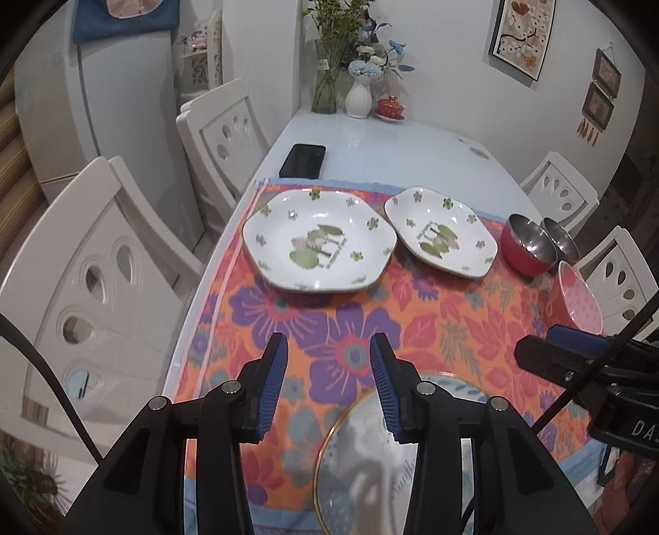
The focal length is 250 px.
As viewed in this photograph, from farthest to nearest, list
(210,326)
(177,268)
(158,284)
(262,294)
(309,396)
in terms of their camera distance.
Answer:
(177,268)
(158,284)
(262,294)
(210,326)
(309,396)

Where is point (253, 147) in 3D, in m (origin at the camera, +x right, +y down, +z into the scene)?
(-0.204, -0.354, 0.618)

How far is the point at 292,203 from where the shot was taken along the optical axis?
0.362 metres

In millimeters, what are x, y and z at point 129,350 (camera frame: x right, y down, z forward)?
(-259, 99, 246)

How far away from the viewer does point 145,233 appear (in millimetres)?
310

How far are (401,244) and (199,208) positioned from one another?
123.9 centimetres

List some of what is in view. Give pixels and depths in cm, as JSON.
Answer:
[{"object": "black phone", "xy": [303, 160], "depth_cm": 49.9}, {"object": "bare white tabletop", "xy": [391, 152], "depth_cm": 59.9}]

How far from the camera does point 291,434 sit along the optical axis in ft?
0.639

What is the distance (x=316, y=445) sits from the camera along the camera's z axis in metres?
0.191

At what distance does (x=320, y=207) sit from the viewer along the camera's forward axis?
371 millimetres

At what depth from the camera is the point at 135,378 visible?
24.2 cm

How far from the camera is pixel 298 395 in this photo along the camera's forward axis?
0.219m

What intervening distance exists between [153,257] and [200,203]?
1.002 m

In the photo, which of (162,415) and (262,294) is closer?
(162,415)

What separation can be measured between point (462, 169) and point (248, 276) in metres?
0.654

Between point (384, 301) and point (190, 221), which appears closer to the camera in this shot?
point (384, 301)

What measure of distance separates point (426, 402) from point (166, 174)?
1.213 metres

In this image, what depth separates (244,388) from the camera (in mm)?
72
